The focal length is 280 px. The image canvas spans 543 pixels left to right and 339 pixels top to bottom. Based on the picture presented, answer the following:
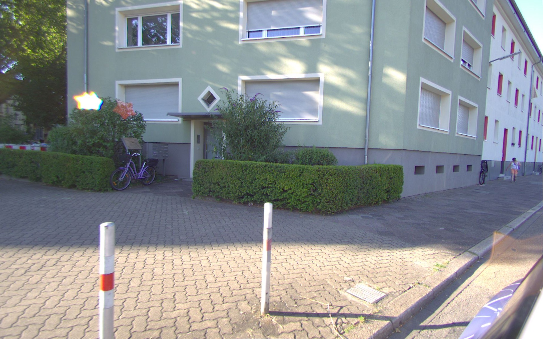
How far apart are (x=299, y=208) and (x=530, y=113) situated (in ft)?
97.1

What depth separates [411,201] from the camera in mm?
8703

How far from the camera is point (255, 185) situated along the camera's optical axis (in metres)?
6.74

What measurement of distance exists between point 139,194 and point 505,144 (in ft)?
77.5

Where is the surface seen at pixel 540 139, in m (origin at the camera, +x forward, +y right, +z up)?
(30.42, 29.51, 2.76)

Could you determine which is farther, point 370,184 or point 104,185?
point 104,185

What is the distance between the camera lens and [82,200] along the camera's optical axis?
667 centimetres

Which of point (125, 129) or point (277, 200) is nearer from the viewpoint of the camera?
point (277, 200)

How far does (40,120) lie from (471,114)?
24.4m

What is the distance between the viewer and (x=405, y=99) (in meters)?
9.24

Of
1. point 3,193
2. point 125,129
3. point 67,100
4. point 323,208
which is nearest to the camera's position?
point 323,208

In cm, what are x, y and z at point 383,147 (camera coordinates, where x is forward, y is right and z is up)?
(939, 388, 60)

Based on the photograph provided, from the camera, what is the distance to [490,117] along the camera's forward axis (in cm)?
1679

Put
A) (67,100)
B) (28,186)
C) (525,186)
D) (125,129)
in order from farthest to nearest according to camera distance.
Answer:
(525,186) → (67,100) → (125,129) → (28,186)

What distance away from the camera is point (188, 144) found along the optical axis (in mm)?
11207

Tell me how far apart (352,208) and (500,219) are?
11.4ft

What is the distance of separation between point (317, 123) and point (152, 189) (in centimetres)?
580

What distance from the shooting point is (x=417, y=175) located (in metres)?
10.0

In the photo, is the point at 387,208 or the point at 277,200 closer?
the point at 277,200

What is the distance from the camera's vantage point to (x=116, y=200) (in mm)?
6862

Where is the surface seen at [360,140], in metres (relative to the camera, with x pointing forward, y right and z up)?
(9.51, 3.14, 0.84)

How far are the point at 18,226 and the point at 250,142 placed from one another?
17.2 ft

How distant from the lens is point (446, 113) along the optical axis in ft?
38.6
